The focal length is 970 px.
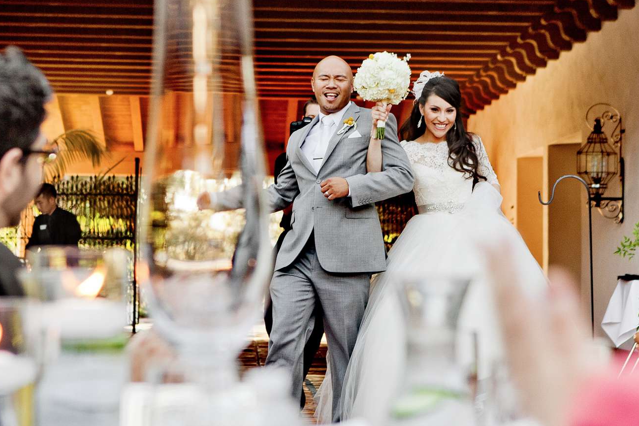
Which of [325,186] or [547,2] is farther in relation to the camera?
[547,2]

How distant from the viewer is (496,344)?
350cm

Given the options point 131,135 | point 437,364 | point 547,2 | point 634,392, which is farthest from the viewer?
point 131,135

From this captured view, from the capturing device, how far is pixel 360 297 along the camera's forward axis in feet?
14.3

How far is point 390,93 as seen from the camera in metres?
4.74

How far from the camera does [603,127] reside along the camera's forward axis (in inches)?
315

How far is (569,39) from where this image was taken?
830 cm

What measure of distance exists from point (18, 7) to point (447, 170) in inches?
174

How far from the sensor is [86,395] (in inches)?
32.6

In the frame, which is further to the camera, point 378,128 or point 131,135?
point 131,135

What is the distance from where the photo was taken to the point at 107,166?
17247 millimetres

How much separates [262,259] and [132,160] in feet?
52.4

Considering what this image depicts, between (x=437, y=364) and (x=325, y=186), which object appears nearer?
(x=437, y=364)

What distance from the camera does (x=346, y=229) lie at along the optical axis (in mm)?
4331

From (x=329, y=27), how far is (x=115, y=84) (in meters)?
4.04

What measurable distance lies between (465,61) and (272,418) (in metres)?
9.40

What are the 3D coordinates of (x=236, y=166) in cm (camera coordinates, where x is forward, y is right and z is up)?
(102, -9, 5)

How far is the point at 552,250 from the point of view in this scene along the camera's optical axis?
10834 mm

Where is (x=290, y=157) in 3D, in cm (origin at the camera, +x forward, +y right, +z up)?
(453, -13, 26)

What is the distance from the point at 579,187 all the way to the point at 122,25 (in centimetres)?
494

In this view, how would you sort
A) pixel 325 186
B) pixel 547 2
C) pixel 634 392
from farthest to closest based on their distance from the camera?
pixel 547 2, pixel 325 186, pixel 634 392

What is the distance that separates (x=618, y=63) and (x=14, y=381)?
715 centimetres

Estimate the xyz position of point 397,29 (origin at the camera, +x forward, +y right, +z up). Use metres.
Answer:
(8.25, 0.67, 1.57)
